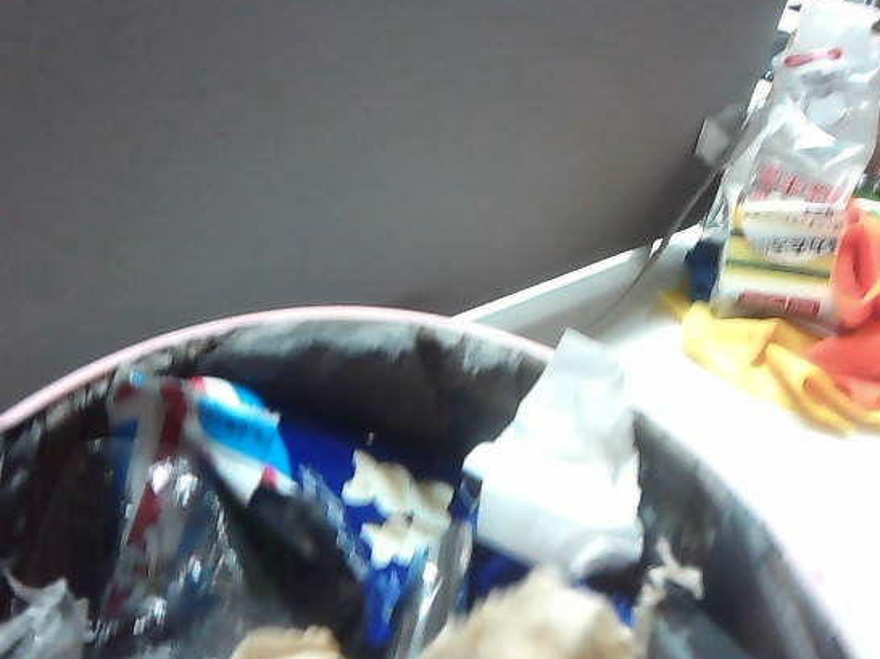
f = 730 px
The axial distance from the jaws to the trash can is 6 inches.
